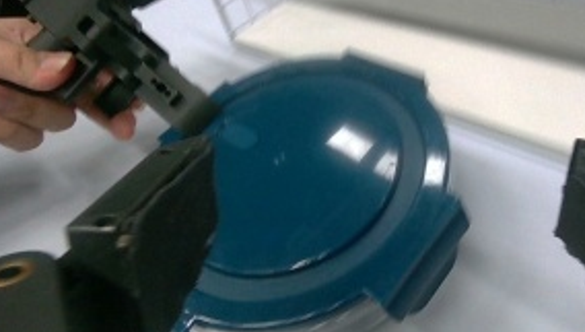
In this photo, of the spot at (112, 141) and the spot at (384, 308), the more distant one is the spot at (112, 141).
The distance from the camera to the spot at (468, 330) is 0.200 metres.
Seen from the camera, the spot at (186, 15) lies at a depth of 0.517 metres.
